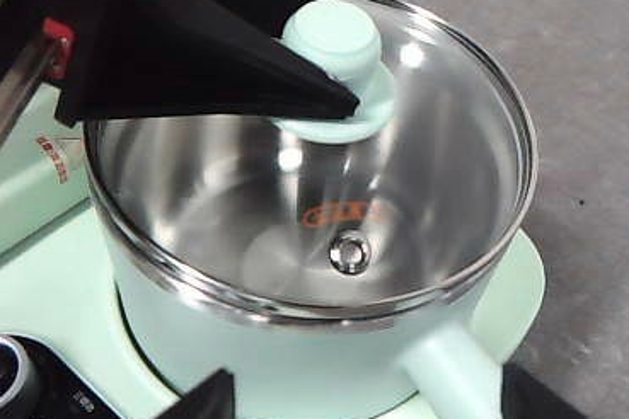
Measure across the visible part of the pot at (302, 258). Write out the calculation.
True size ≈ 12.9 cm
Edge pixels: (102, 218), (502, 252)
Size in the image = √((502 - 102)² + (252 - 218)²) = 401 px
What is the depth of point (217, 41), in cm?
21.2
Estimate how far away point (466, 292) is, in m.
0.25
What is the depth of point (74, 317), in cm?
31.3
